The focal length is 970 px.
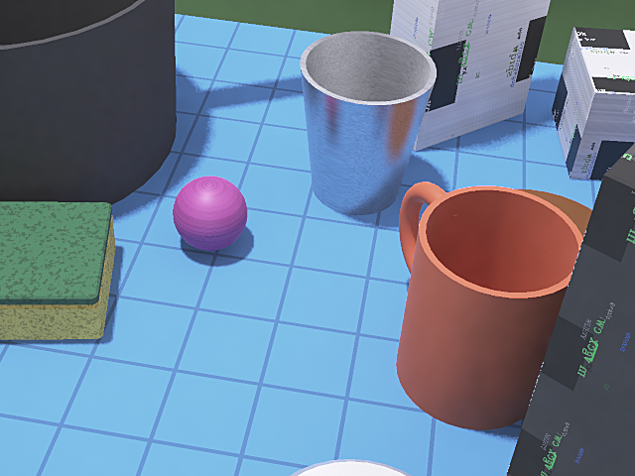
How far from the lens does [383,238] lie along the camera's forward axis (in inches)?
21.30

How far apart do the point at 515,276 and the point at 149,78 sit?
0.22 m

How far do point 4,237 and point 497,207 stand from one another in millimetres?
240

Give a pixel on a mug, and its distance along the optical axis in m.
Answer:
(467,326), 0.405 m

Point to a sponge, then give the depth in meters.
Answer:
(1,270), 0.462 meters

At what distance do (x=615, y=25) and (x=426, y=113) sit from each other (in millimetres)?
2126

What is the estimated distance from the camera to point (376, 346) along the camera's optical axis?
0.48m

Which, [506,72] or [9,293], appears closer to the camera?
[9,293]

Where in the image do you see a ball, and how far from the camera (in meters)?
(209,213), 0.498 meters

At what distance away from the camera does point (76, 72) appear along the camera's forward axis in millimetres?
478

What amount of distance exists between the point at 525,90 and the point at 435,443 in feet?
0.91

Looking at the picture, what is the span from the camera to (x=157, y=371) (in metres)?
0.46

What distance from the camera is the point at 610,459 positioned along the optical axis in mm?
306

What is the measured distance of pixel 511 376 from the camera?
423 millimetres

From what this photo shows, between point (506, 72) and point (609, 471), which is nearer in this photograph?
point (609, 471)

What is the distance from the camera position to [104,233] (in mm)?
485

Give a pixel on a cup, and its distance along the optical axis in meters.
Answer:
(357,131), 0.505 meters

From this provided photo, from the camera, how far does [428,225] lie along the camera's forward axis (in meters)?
0.43

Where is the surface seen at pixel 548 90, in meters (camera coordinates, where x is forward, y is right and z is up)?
(0.663, 0.157, 0.101)

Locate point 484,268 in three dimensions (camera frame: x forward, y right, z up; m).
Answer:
(0.471, 0.081, -0.015)

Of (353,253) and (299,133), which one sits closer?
(353,253)
